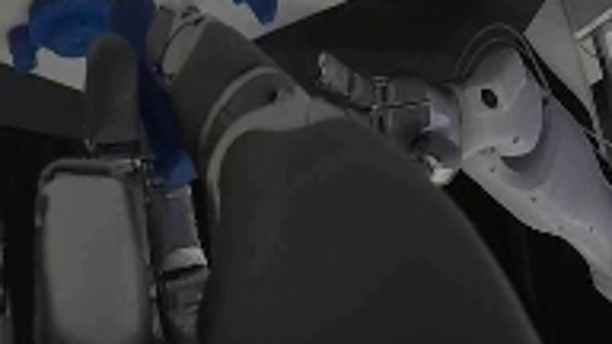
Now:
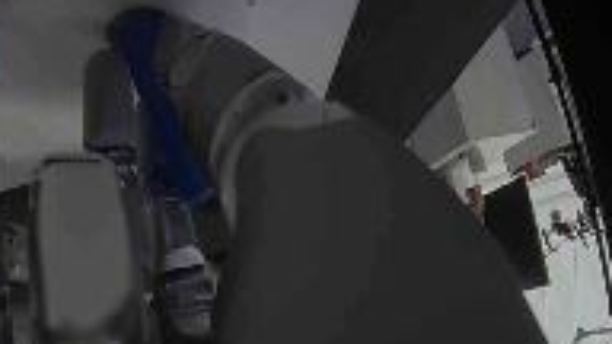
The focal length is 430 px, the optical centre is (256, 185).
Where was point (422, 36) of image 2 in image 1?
out of view
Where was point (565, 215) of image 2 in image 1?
out of view
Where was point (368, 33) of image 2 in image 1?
out of view
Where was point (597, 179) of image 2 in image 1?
out of view
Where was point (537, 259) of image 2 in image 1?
out of view
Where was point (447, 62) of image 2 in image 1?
out of view
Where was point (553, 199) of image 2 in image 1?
out of view
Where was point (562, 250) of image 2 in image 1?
out of view
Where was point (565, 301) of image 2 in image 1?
out of view
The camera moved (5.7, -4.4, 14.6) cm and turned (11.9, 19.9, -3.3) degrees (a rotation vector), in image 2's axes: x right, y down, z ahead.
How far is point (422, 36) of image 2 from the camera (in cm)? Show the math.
In image 1: out of view, so can't triangulate
Estimated depth ≈ 20.4 cm
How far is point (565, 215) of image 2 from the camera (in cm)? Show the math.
In image 1: out of view, so can't triangulate
Estimated depth ≈ 293.4 cm
